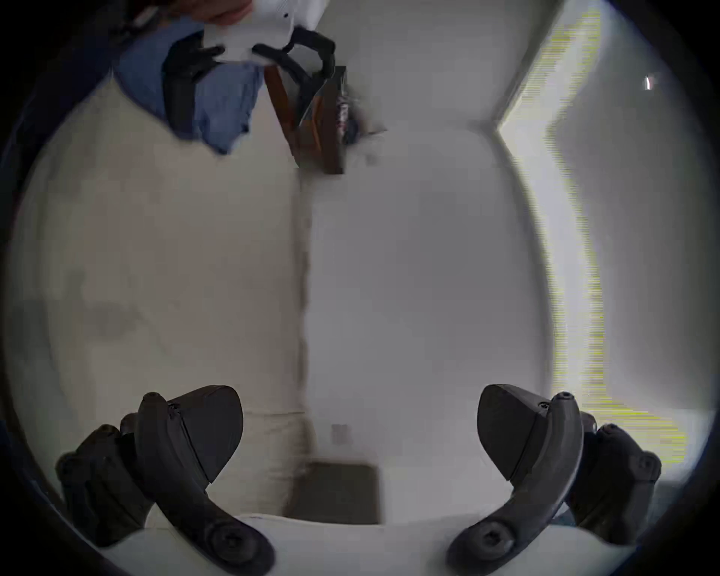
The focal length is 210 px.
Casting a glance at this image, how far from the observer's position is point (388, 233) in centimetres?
151.8

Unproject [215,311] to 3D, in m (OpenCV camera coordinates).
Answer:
(-0.399, 0.064, 0.504)

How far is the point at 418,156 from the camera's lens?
1.652 m

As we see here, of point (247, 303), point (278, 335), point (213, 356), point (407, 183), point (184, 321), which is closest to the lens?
point (184, 321)

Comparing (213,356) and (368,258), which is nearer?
(213,356)

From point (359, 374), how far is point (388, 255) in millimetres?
841

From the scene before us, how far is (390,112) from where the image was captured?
1.563 meters

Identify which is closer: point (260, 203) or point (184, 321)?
point (184, 321)

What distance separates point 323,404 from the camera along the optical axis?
4.292 feet

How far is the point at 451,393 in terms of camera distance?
127.1cm

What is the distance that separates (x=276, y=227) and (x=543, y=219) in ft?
6.852

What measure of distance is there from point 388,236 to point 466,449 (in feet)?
5.662

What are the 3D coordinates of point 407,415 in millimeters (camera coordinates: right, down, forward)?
(322, 861, 1262)

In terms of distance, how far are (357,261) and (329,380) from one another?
84.7 cm

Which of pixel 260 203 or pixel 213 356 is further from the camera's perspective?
pixel 260 203

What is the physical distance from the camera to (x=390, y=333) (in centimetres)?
138.0

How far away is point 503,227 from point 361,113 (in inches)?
56.03

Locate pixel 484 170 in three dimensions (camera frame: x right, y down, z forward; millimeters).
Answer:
(1185, -1130, 1607)

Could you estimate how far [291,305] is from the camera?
1089 millimetres

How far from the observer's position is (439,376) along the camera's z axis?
51.28 inches

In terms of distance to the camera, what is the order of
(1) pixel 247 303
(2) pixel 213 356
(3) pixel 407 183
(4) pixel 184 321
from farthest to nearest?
(3) pixel 407 183 → (1) pixel 247 303 → (2) pixel 213 356 → (4) pixel 184 321

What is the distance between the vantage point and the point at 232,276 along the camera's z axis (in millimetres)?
576

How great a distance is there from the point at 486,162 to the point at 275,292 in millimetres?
2170
